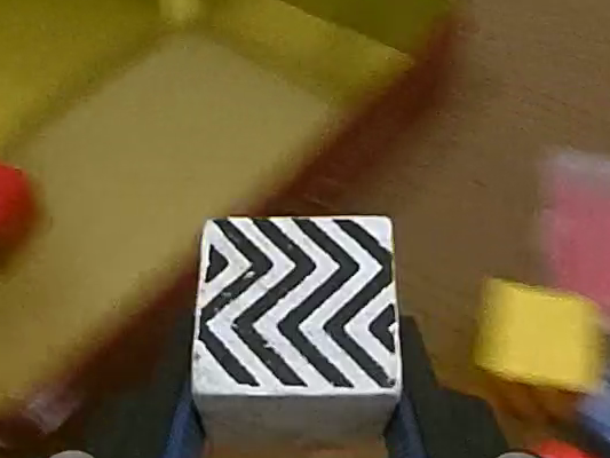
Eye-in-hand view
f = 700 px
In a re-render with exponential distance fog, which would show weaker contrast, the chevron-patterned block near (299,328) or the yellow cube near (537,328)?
the yellow cube
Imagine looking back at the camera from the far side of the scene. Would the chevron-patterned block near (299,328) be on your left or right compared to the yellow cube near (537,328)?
right
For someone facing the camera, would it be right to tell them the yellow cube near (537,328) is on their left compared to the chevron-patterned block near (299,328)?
yes
